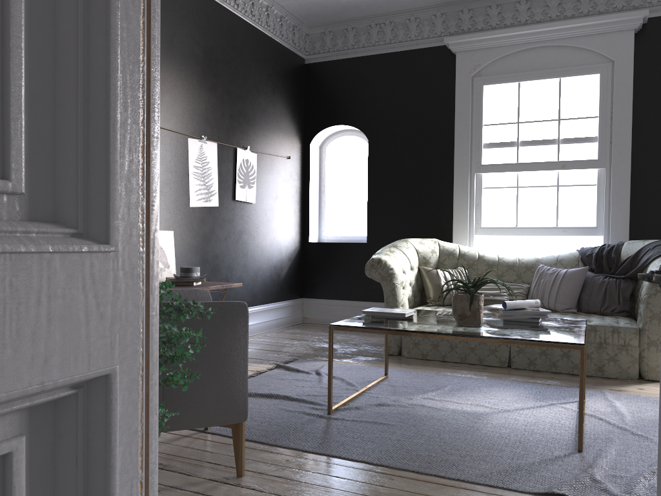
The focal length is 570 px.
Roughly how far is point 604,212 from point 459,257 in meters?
1.60

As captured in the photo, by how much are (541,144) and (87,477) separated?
6390mm

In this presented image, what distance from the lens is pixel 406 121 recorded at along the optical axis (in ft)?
23.2

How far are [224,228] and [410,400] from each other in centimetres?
303

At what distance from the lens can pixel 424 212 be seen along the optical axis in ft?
23.0

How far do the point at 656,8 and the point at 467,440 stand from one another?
5252mm

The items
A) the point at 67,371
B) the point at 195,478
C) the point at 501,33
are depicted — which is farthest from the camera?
the point at 501,33

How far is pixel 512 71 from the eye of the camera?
21.2ft

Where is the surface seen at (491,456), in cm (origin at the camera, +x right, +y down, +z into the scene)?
(81, 99, 287)

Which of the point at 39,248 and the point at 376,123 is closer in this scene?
the point at 39,248

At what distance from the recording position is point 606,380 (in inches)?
180

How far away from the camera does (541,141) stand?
6354 mm

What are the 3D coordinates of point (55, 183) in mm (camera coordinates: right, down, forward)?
(-351, -98, 731)

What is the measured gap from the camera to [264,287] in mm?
6830

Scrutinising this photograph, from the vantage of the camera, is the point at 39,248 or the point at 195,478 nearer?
the point at 39,248

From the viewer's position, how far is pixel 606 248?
5541 millimetres

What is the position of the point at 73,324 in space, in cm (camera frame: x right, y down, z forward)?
(-32, 8, 71)

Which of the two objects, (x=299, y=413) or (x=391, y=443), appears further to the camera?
(x=299, y=413)

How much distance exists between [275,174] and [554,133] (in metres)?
3.24

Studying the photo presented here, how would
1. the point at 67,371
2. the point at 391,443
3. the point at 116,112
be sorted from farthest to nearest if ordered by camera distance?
the point at 391,443 > the point at 116,112 > the point at 67,371

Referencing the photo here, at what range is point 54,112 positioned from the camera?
729 millimetres

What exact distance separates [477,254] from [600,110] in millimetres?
2010

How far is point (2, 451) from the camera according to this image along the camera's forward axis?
0.66 m
